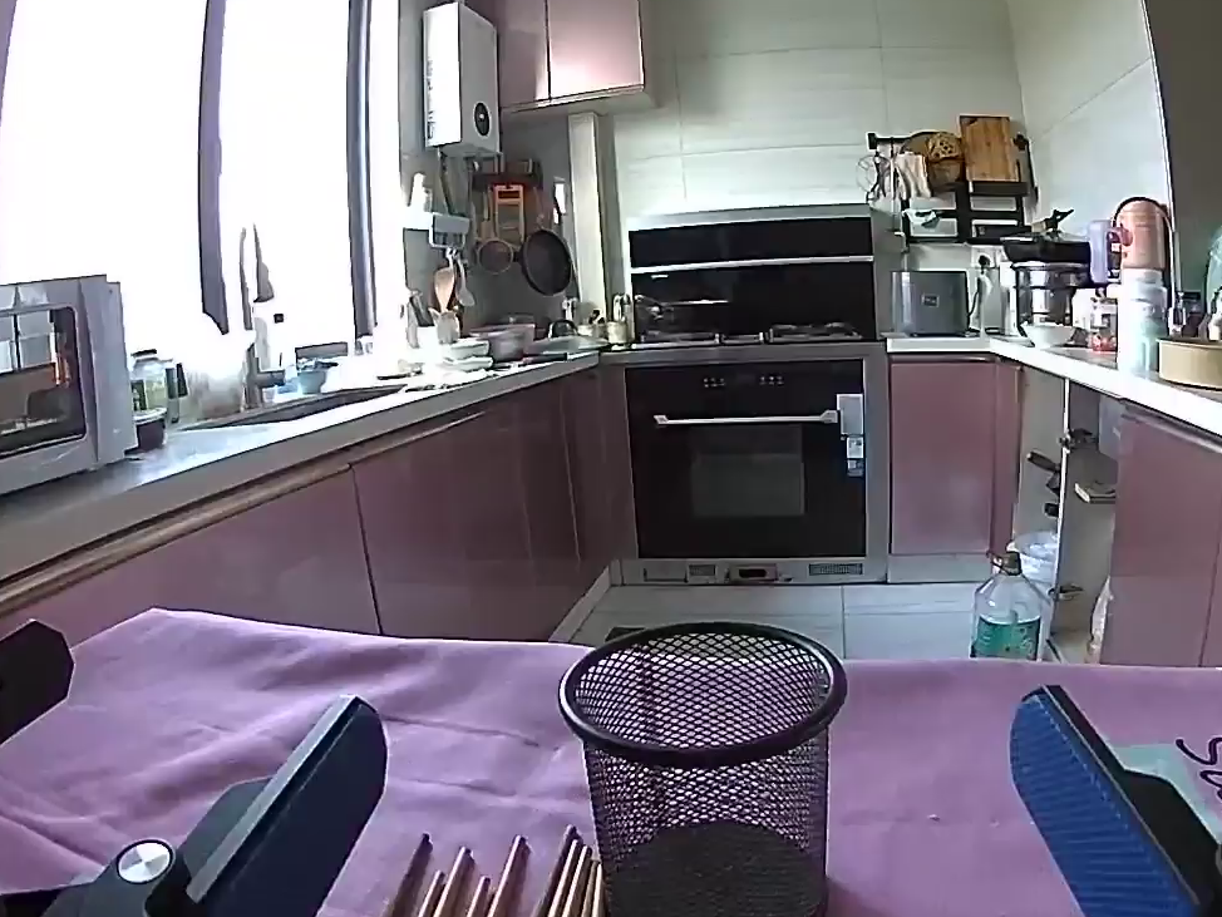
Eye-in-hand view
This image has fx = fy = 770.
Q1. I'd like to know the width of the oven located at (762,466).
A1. approximately 0.83 metres

